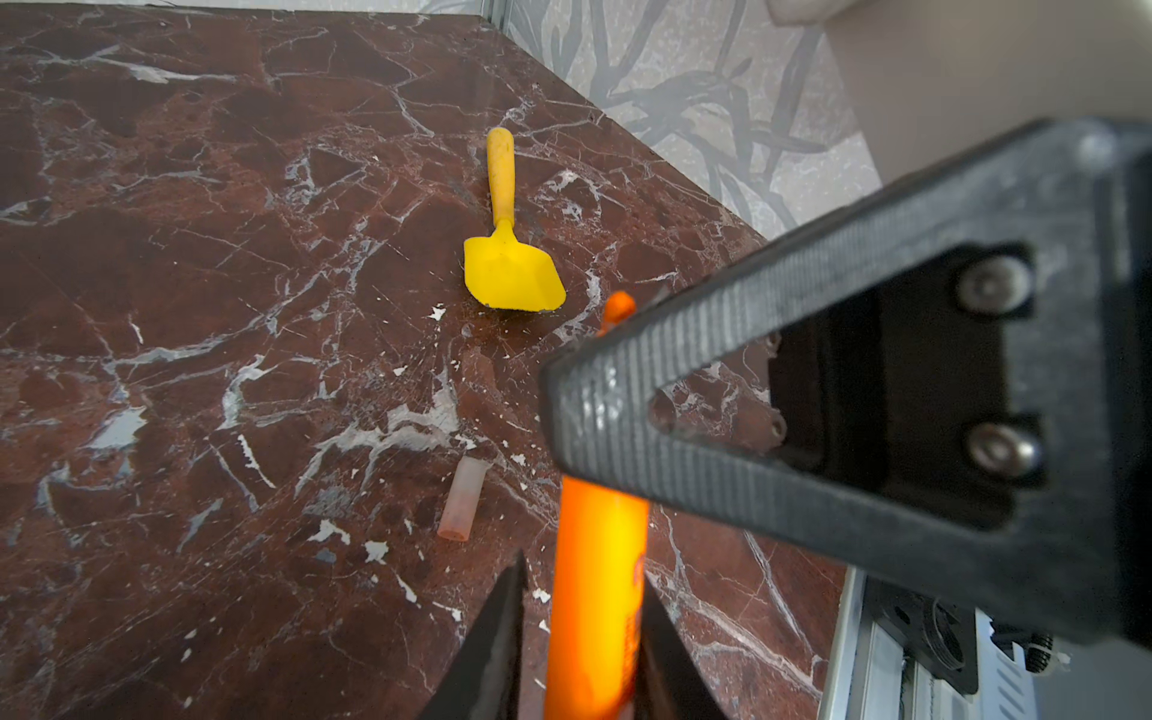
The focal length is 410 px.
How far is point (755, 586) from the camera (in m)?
0.242
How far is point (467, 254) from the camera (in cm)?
29.1
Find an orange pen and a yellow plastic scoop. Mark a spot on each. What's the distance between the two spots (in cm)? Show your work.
Orange pen: at (602, 536), depth ≈ 6.3 cm
Yellow plastic scoop: at (510, 271), depth ≈ 31.0 cm
Gap across the image ≈ 10.3 cm
Depth gap = 31.0 − 6.3 = 24.7 cm
Straight-line distance = √(gap across the image² + depth gap²) = √(10.3² + 24.7²) = 26.8 cm
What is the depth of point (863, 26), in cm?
8.7
